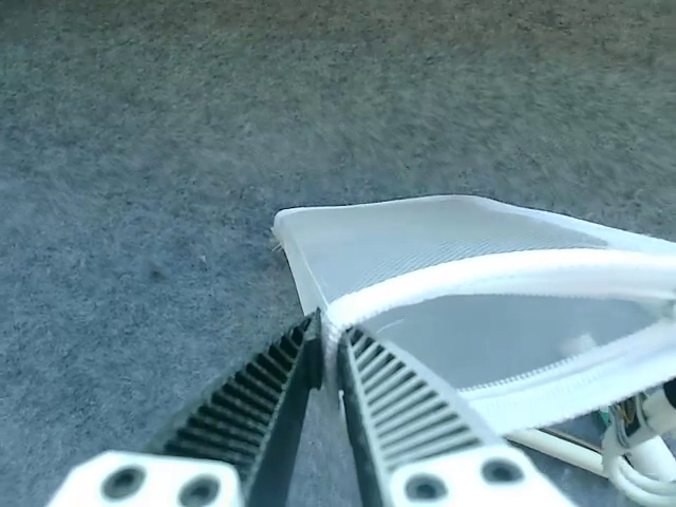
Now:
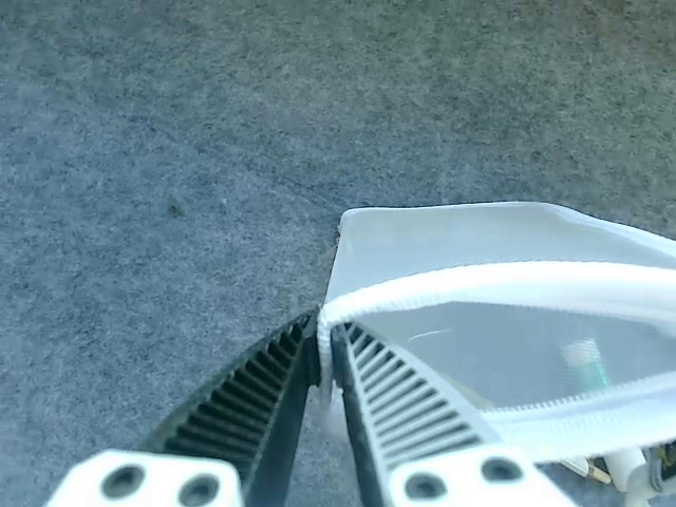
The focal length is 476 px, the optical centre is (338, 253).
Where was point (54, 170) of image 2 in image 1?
[38, 256]
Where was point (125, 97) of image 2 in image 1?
[99, 178]
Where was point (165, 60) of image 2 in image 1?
[134, 138]
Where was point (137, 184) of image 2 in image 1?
[118, 256]
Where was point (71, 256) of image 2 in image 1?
[60, 336]
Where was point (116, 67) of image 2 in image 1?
[89, 151]
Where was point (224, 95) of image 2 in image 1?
[192, 160]
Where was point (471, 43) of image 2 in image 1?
[418, 75]
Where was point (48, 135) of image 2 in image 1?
[30, 225]
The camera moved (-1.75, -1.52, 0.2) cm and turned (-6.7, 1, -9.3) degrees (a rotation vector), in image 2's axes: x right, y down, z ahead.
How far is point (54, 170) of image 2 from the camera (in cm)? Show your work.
In image 1: (38, 256)
Lens distortion: small
Corrected for the turn = (38, 256) rotated by (6.7, -1, 9.3) degrees = (31, 150)
Shift in x = 31 − 54 = -23 px
Pixels from centre = 31 − 338 = -307 px
Depth = (focal length × move right − pixels from centre × move ahead) ÷ shift = (476 × (-1.75) − (-307) × 0.2) ÷ (-23) = (-833 − (-61.4)) ÷ (-23) = -771.6 ÷ (-23) = 33.5 cm
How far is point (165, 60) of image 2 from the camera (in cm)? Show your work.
In image 1: (134, 138)
Lens distortion: small
Corrected for the turn = (134, 138) rotated by (6.7, -1, 9.3) degrees = (143, 42)
Shift in x = 143 − 165 = -22 px
Pixels from centre = 143 − 338 = -195 px
Depth = (focal length × move right − pixels from centre × move ahead) ÷ shift = (476 × (-1.75) − (-195) × 0.2) ÷ (-22) = (-833 − (-39)) ÷ (-22) = -794 ÷ (-22) = 36.1 cm
